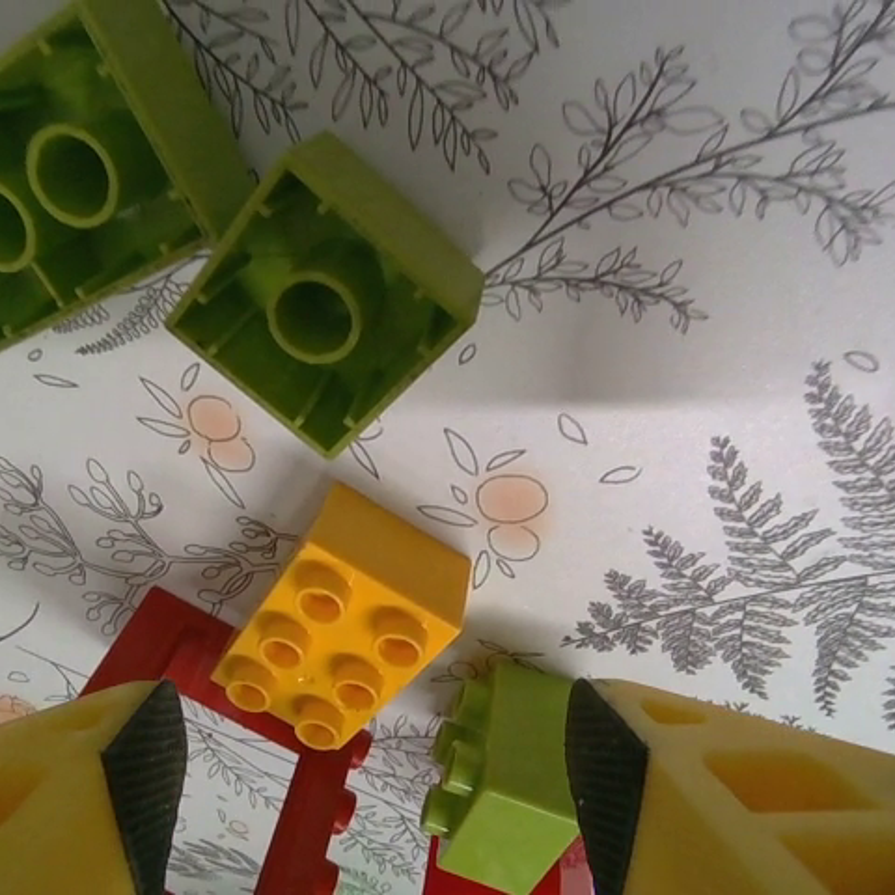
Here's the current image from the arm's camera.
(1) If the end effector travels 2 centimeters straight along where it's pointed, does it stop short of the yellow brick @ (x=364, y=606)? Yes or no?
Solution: yes
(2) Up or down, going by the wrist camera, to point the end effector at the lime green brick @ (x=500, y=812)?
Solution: down
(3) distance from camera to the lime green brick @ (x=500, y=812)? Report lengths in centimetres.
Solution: 13.2 centimeters
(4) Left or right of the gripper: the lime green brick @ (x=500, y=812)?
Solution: right
